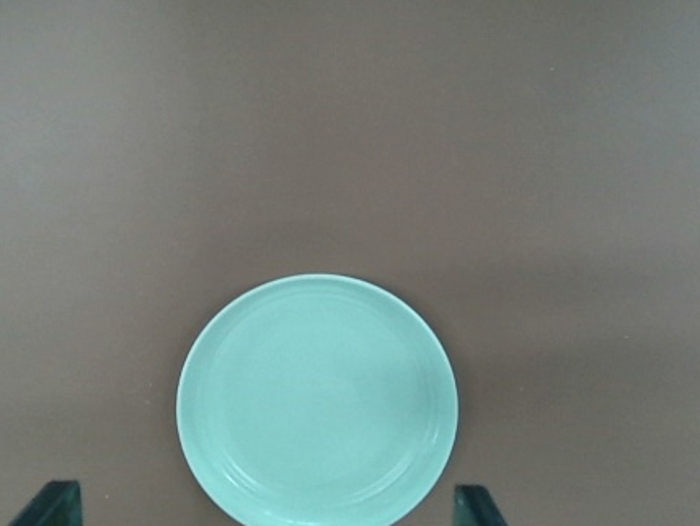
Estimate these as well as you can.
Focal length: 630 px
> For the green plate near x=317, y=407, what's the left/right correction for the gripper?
1.5 cm to the right
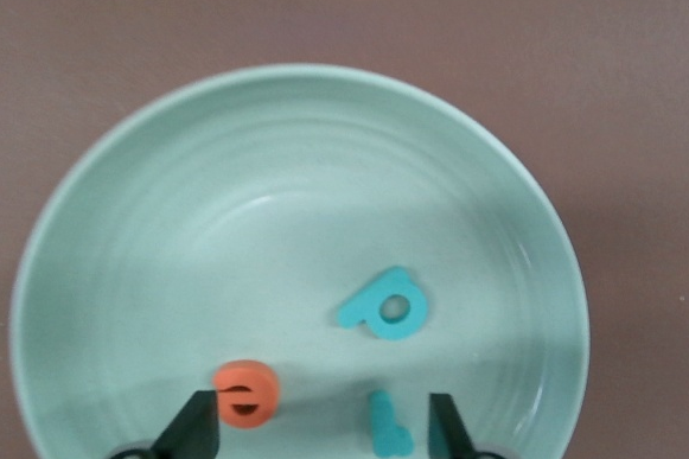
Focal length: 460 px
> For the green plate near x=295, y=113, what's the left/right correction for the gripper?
1.0 cm to the left
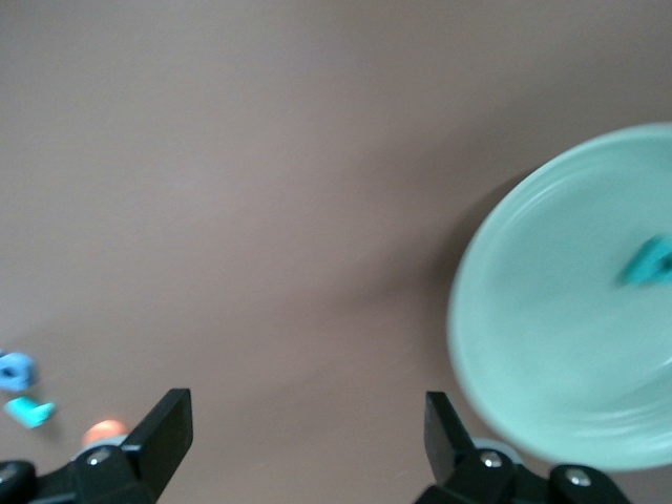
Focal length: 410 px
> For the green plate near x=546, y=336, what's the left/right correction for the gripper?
14.2 cm to the right
